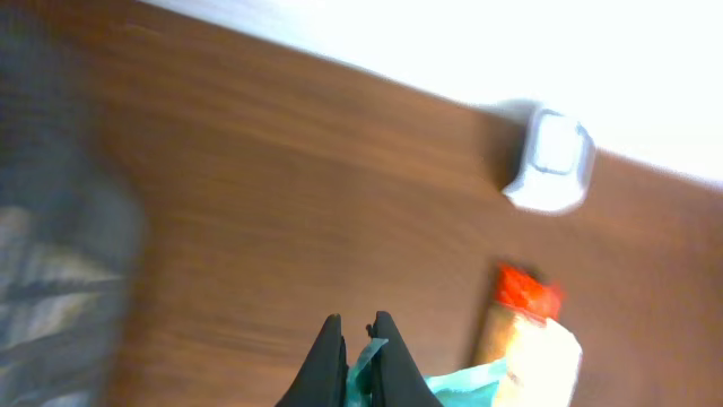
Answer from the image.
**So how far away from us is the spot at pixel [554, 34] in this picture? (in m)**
~0.437 m.

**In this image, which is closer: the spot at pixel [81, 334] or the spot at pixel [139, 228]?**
The spot at pixel [81, 334].

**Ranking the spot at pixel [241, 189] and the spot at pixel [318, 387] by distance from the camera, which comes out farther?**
The spot at pixel [241, 189].

